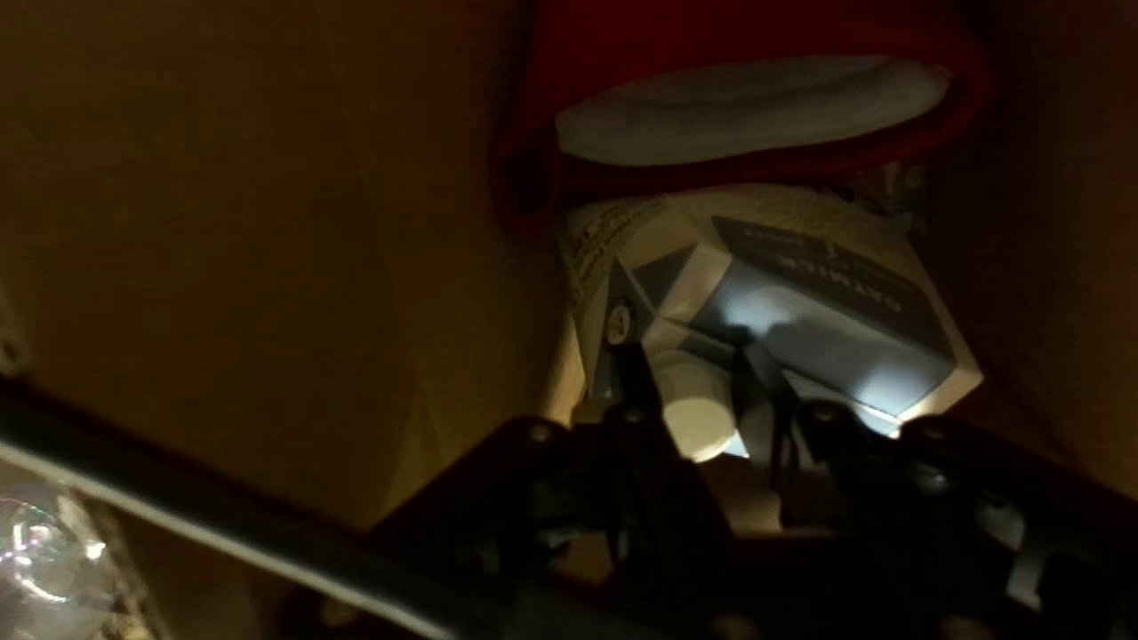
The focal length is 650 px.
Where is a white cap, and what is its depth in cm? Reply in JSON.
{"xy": [693, 383], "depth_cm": 16.7}
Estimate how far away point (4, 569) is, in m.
0.505
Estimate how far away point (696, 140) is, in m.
0.234
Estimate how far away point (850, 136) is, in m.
0.229
